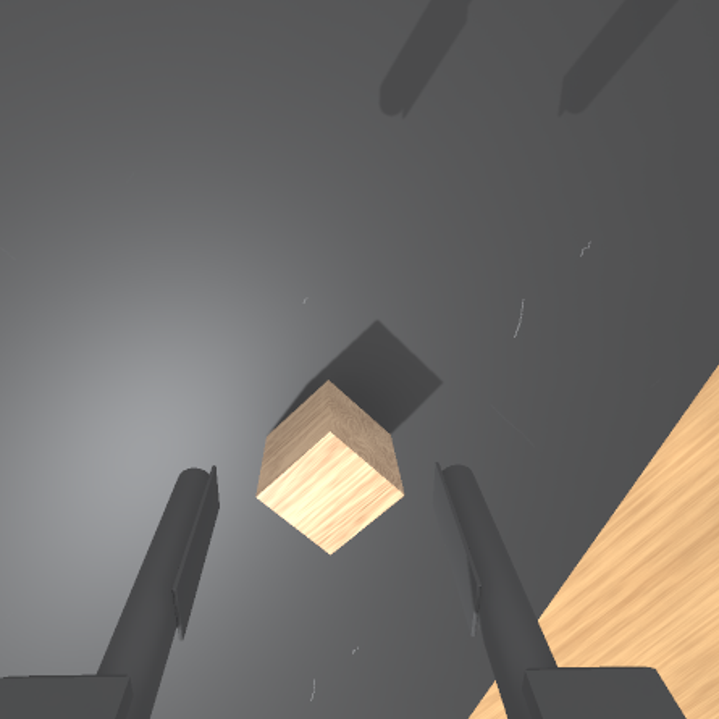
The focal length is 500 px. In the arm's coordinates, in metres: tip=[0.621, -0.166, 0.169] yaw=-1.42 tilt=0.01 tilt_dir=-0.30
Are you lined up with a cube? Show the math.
Cube: pixel (328, 469)
Spot straight below the gripper: (323, 319)
Gap right in the image ≈ 0.001 m
Gap up in the image ≈ -0.048 m
Image right, in the arm's axes = (cos(yaw), sin(yaw)) = (cos(-1.42), sin(-1.42)) = (0.150, -0.989)
Image up, in the arm's axes = (-sin(yaw), cos(yaw)) = (0.989, 0.150)
Move = gap right × image right + gap up × image up = 0.001 × (0.150, -0.989) + (-0.048) × (0.989, 0.150) = (-0.047, -0.008) m
Goal = tip + move = (0.621, -0.166) + (-0.047, -0.008) = (0.574, -0.174) m
Distance to move = √((-0.047)² + (-0.008)²) = 0.048 m
Lined up (within 0.02 m)? 0.048 ≥ 0.02, so no
